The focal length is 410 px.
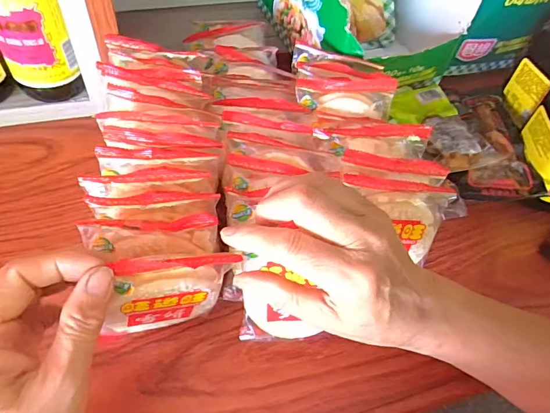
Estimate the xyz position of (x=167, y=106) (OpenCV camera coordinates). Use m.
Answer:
(-0.087, -0.081, 0.332)

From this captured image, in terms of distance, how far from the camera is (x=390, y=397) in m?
0.31

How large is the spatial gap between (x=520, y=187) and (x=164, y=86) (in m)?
0.35

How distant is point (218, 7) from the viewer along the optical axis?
0.59 metres

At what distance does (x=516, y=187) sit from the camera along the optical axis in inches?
15.96

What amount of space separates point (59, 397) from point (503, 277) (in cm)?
37.6

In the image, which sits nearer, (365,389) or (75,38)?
(365,389)

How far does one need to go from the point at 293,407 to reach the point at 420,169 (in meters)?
0.21

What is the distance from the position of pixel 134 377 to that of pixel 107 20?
0.30 metres

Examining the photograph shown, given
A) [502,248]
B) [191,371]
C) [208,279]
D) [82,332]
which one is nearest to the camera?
[82,332]

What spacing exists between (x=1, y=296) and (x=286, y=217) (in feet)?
0.47

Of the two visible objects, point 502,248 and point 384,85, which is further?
point 502,248

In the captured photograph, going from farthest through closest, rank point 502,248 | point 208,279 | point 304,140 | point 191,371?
point 502,248
point 304,140
point 191,371
point 208,279

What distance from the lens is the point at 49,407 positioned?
18.4 cm

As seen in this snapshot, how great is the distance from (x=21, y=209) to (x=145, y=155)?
15.2 cm

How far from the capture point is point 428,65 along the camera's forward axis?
47.2cm

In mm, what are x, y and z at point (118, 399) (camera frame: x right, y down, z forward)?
(-108, 133, 282)

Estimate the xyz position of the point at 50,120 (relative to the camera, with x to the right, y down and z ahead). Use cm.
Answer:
(-23.8, -9.1, 43.5)

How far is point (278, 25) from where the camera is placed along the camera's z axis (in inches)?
21.08

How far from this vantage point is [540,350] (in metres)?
0.29

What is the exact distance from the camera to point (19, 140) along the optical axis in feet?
1.36

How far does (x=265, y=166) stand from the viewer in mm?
324
